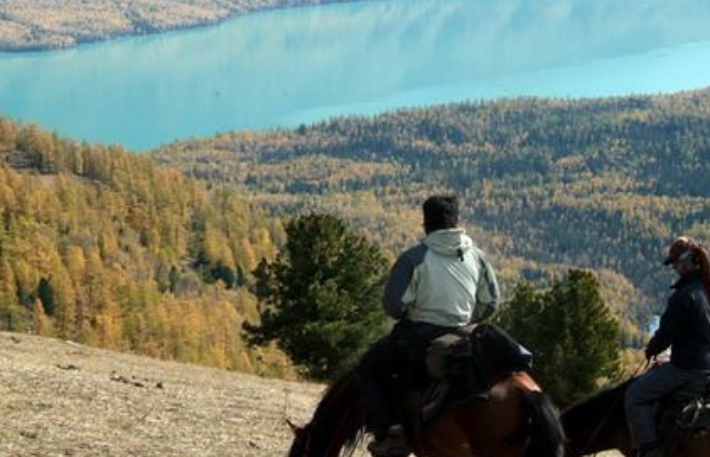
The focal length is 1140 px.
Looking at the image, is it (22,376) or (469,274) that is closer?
(469,274)

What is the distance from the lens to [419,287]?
1104 cm

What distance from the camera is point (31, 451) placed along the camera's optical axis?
12913 mm

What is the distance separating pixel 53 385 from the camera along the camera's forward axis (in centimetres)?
1770

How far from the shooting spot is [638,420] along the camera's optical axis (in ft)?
40.6

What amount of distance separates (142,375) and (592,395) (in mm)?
12565

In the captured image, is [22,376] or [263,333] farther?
[263,333]

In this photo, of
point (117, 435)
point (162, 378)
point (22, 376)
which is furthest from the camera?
point (162, 378)

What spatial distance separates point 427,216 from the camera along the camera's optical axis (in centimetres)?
1117

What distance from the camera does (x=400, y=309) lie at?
10952mm

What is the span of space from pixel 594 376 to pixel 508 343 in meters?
27.7

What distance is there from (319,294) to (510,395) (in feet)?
80.5

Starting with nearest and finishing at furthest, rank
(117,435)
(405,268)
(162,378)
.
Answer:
(405,268), (117,435), (162,378)

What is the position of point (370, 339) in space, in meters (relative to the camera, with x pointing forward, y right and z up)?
(36.36, 0.49, -3.58)

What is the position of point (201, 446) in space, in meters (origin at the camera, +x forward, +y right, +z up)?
(15.43, -2.10, -2.97)

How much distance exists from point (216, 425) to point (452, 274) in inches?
294

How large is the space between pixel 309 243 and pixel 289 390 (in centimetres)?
928

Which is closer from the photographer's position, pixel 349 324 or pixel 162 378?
pixel 162 378

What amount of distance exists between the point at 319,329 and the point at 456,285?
24.0 metres

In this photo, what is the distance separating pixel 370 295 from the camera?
3653 cm

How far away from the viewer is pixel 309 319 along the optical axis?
35.9 meters

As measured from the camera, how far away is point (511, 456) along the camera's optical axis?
1062 centimetres

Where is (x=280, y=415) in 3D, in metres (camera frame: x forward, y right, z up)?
(20.10, -1.32, -3.33)
